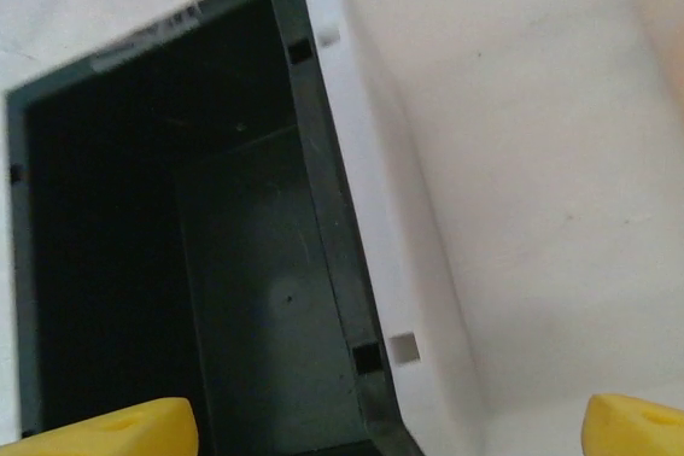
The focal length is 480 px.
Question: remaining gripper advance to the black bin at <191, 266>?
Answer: 12.9 centimetres along the approach axis.

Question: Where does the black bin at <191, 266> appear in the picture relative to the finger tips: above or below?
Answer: The black bin at <191, 266> appears above the finger tips in the picture.

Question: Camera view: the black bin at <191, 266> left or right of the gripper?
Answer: My answer: left.

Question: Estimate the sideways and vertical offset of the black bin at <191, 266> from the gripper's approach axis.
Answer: Shift 9.2 centimetres left and 3.7 centimetres down.

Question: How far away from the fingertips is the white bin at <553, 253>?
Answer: The white bin at <553, 253> is 11.5 centimetres away.

